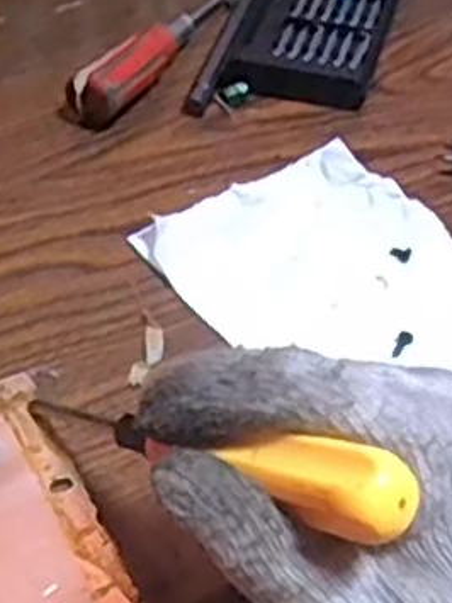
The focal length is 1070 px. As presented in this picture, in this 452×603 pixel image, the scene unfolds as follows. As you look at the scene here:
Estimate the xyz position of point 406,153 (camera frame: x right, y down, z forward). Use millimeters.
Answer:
(75, -62, 463)

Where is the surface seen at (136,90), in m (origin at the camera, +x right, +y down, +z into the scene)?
(-0.039, -0.090, 0.464)

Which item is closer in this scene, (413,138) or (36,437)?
(36,437)

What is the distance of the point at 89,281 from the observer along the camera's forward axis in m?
0.402

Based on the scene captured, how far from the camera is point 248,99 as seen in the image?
0.486 m

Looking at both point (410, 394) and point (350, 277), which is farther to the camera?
point (350, 277)

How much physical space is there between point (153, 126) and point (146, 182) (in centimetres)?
3.9

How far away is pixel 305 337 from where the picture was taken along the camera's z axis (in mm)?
389

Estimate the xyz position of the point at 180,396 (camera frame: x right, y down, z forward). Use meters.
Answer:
(-0.011, 0.023, 0.260)

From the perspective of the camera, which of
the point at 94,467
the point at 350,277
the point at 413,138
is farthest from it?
the point at 413,138

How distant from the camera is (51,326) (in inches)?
15.13

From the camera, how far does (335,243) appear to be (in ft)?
1.379

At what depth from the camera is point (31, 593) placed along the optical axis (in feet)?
1.006

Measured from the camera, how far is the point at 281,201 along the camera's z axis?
1.428 feet

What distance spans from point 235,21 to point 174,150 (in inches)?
3.58

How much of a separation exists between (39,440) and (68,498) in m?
0.025

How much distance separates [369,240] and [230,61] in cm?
12.2

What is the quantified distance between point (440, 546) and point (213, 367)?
0.220 feet

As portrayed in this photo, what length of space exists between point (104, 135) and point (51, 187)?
42 millimetres

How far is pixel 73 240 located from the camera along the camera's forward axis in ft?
1.370

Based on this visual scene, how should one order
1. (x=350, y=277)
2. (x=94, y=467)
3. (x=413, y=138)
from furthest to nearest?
(x=413, y=138) > (x=350, y=277) > (x=94, y=467)

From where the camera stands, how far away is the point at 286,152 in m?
0.463
